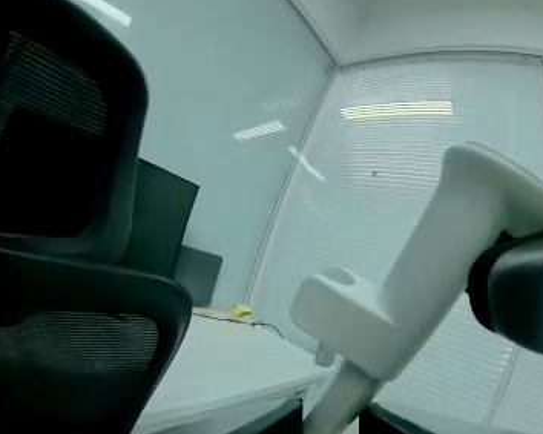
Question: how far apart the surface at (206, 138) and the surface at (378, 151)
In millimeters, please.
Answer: 724 millimetres.

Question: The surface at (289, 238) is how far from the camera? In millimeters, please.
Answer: 1150 millimetres.

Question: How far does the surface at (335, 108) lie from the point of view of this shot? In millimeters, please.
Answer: 1309 millimetres.

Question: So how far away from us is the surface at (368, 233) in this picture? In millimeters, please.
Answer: 855 millimetres.

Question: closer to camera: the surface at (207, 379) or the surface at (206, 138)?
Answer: The surface at (207, 379).

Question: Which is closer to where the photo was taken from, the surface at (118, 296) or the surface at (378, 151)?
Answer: The surface at (118, 296).

